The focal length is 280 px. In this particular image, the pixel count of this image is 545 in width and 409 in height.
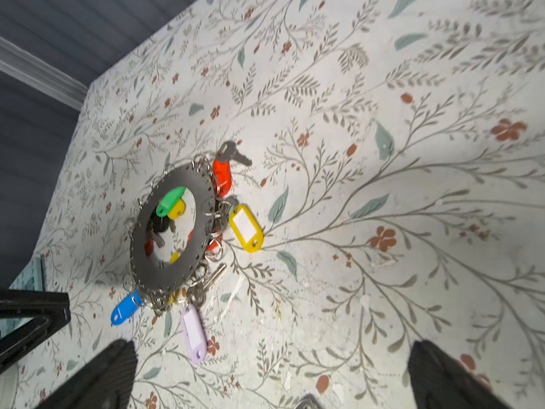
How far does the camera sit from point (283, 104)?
274mm

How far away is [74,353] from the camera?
1.227 feet

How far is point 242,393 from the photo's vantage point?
0.215 m

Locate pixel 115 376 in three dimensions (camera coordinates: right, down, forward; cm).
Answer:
(-4.5, 4.6, 8.4)

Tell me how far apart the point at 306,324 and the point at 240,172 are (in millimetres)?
149

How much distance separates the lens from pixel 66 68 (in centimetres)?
68.1

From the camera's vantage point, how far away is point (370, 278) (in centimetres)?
18.3

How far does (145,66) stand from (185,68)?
5.88 inches

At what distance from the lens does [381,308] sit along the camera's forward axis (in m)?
0.175

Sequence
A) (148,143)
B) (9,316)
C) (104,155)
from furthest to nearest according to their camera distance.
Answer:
(104,155), (148,143), (9,316)

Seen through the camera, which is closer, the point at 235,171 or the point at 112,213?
the point at 235,171

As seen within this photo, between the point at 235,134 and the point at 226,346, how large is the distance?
7.58 inches

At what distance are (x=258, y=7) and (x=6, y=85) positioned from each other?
65.8 centimetres

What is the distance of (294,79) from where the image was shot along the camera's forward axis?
0.274 m

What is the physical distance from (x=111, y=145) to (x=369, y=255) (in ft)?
1.599

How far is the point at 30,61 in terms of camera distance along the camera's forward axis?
2.136 feet

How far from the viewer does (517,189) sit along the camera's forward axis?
151mm

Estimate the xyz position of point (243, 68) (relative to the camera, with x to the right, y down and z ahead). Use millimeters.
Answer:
(-34, -152, 329)

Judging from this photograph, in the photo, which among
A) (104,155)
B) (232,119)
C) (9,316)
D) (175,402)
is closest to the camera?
(9,316)

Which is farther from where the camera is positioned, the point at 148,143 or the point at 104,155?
the point at 104,155

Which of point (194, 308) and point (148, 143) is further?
point (148, 143)

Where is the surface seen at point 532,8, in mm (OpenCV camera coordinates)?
(159, -112, 169)

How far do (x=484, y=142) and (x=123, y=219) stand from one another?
0.411 m
